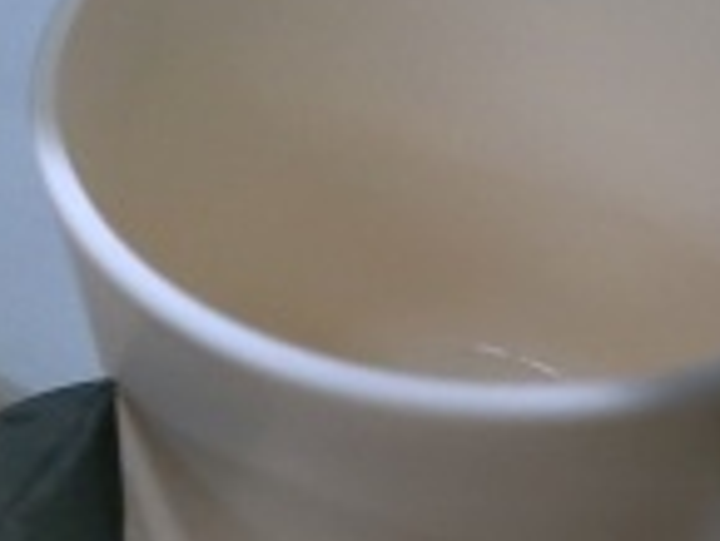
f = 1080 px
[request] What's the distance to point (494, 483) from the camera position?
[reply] Looks like 7.2 cm.
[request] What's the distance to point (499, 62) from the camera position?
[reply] Looks like 15.5 cm.
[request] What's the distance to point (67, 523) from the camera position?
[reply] Looks like 8.2 cm.
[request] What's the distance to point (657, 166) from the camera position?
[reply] Looks like 15.3 cm.
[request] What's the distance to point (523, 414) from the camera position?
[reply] Looks like 6.8 cm.
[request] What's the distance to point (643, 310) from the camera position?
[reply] Looks like 16.8 cm.
